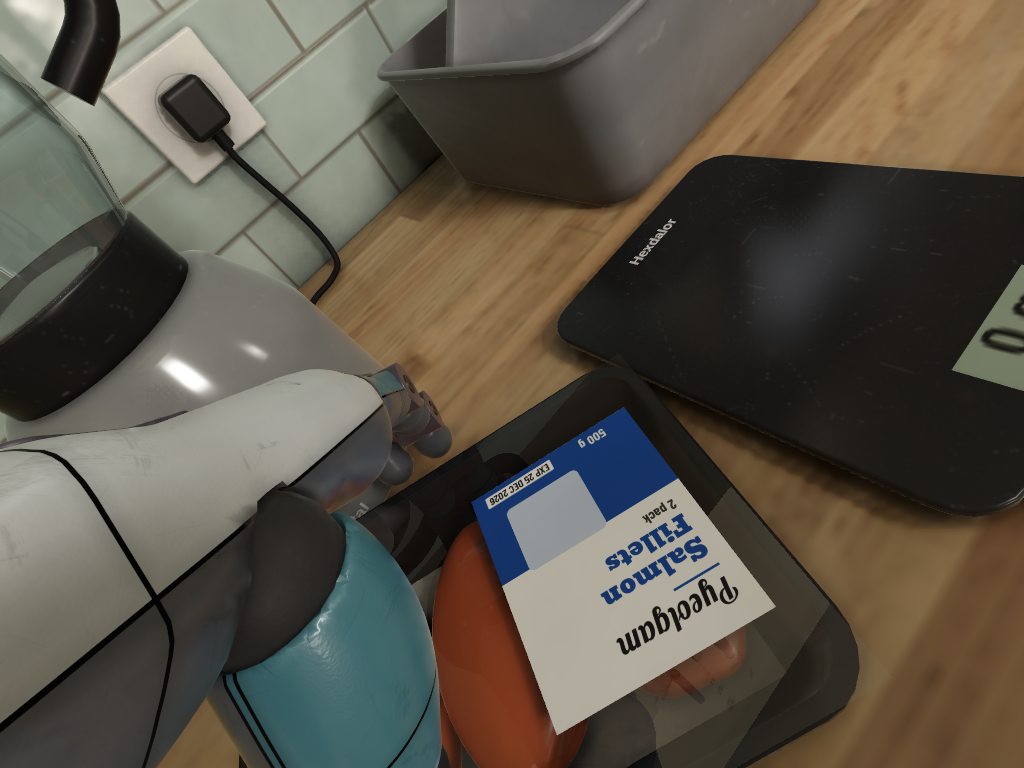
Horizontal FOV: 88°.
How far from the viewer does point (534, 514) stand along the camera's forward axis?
0.213 metres

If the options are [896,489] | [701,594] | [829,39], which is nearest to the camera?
[701,594]

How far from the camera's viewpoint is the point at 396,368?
0.212 metres

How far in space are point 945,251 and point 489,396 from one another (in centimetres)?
23.8

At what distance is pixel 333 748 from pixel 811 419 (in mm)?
205

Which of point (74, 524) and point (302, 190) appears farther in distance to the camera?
point (302, 190)

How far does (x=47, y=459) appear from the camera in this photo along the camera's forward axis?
6.7 centimetres

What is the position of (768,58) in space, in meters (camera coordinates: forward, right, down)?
(0.422, 0.204, -0.259)

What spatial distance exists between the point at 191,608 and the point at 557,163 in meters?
0.377

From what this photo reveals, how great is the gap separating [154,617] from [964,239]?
1.025 feet

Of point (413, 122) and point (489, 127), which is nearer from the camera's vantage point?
point (489, 127)

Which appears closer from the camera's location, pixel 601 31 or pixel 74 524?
pixel 74 524

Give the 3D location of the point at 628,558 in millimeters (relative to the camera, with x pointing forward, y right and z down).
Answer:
(186, 41, 61)

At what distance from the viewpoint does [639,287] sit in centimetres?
30.6

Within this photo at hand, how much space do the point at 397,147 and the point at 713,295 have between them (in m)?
0.411

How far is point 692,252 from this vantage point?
0.998ft

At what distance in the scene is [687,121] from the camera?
385mm

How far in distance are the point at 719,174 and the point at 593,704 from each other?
0.307 m

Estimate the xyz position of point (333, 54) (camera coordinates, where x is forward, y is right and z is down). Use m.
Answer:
(0.486, -0.164, -0.303)

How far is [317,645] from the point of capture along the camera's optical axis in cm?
8.5

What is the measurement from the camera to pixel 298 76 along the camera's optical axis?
0.475 m

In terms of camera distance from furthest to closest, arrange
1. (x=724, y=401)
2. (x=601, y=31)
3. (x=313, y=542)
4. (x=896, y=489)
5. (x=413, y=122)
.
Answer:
(x=413, y=122), (x=601, y=31), (x=724, y=401), (x=896, y=489), (x=313, y=542)

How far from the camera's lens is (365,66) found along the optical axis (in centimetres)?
50.7
